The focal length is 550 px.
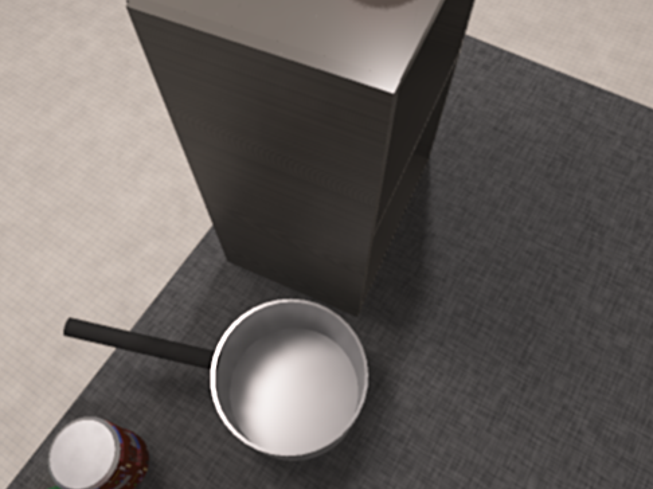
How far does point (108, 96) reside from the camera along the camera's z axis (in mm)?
1698

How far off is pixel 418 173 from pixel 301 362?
320mm

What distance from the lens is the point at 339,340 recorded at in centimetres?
67.2

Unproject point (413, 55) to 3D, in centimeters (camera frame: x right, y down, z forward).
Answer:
(5.4, -11.9, 35.4)

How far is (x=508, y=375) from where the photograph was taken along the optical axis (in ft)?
2.232

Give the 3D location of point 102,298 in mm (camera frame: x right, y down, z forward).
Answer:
(-586, 143, 1397)

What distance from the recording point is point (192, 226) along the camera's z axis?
1.492 meters

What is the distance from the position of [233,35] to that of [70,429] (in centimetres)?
42.7

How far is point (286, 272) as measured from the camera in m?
0.682

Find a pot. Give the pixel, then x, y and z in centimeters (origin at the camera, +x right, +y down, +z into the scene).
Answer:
(269, 374), at (-7.2, 16.3, 67.6)

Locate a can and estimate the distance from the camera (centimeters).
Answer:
[97, 458], 53.1 centimeters

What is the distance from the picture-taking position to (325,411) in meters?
0.656

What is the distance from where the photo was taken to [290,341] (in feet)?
2.277

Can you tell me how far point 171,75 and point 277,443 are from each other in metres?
0.432

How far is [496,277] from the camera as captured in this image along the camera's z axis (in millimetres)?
738

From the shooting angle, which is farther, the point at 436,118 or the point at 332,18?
the point at 436,118

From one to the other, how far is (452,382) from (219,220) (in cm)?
34.5
